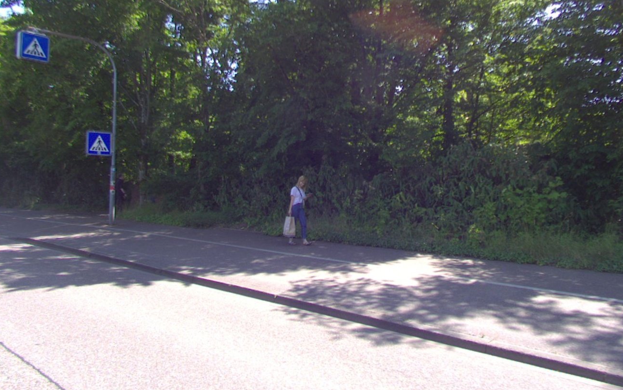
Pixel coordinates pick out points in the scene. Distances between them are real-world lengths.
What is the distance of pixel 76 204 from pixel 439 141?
1978 centimetres

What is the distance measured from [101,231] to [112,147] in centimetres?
279

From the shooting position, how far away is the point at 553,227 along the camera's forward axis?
971 centimetres

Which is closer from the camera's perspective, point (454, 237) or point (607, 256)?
point (607, 256)

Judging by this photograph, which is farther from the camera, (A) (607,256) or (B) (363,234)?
(B) (363,234)

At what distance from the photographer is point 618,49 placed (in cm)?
1040

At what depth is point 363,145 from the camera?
14.8 m

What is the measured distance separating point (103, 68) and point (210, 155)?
5838 mm

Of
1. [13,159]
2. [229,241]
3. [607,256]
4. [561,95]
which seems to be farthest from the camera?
[13,159]

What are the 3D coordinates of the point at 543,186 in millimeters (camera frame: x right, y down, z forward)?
(4892, -173, 9891)

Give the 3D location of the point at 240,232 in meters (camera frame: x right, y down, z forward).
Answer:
(-2.08, 1.07, 14.27)

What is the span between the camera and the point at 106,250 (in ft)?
37.3

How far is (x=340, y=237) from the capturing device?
11520 mm

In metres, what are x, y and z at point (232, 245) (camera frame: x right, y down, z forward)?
(-1.90, 1.18, 11.75)

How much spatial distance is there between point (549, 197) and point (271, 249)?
6.01 metres

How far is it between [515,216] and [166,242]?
28.3 feet

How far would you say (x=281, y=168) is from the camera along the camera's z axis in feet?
49.2

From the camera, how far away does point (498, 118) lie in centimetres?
1576

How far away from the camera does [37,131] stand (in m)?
23.5

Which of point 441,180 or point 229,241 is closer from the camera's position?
point 441,180

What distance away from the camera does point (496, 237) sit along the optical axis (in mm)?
9372

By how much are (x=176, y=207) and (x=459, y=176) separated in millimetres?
10403

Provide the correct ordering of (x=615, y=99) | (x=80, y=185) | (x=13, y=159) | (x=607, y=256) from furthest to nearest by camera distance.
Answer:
(x=13, y=159) > (x=80, y=185) > (x=615, y=99) > (x=607, y=256)
